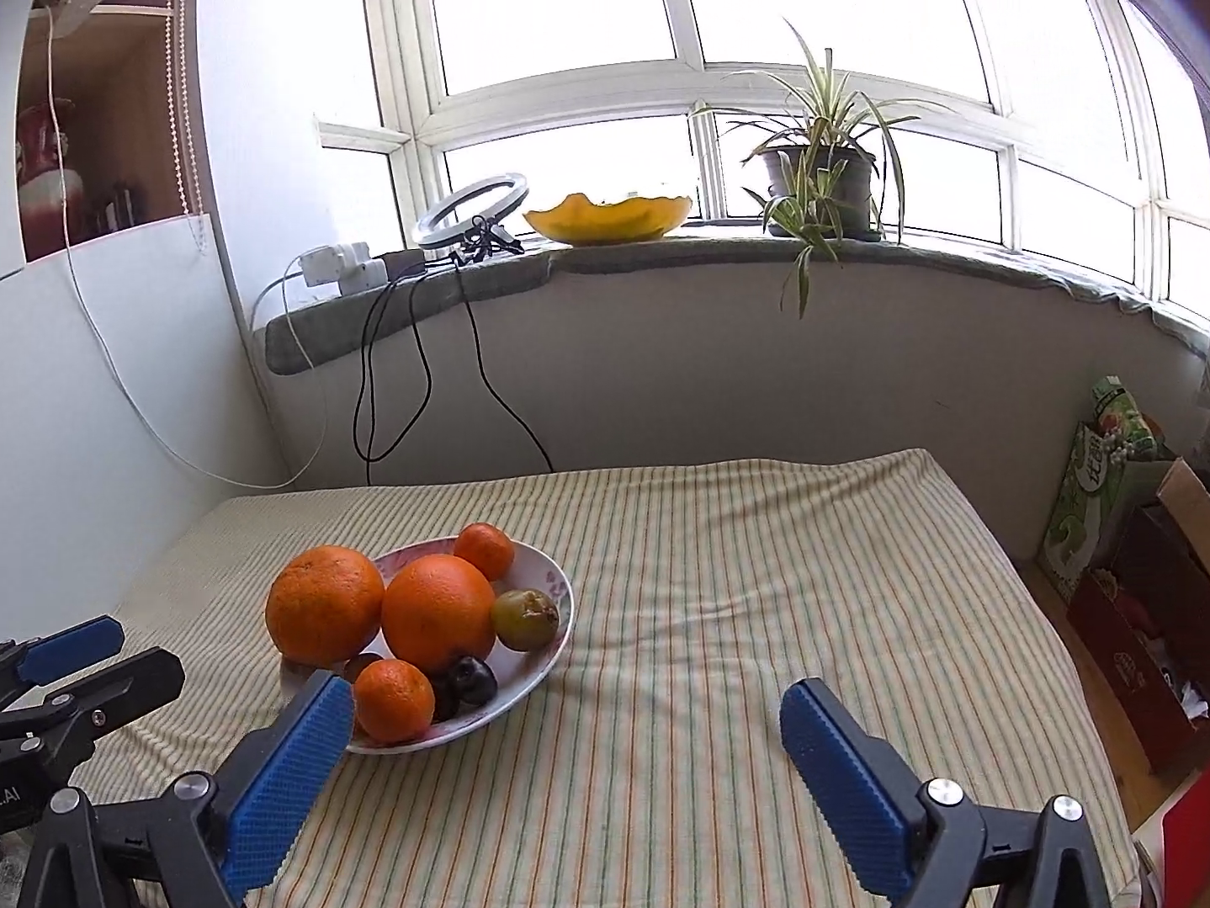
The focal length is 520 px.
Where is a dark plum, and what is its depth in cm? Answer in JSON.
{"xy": [470, 677], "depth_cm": 23.6}
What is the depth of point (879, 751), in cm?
7.4
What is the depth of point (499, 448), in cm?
63.3
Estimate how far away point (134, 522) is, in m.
0.450
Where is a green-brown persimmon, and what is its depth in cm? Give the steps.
Location: (525, 618)
Opposite edges: (491, 620), (560, 620)
Size in the image = 560 - 491 = 69 px
Physical size ~ 3.5 cm
Depth = focal length * physical size / size in the image = 520 * 3.5 / 69 = 26.4 cm
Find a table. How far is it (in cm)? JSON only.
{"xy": [728, 673], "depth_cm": 25.7}
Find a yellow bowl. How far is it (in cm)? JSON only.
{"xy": [607, 217], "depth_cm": 46.9}
